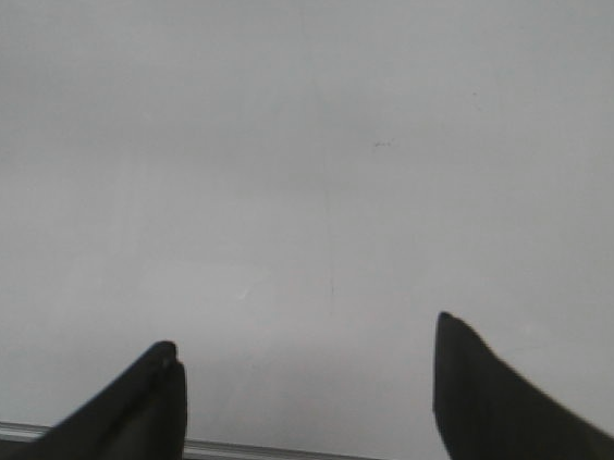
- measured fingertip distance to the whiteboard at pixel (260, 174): 8 in
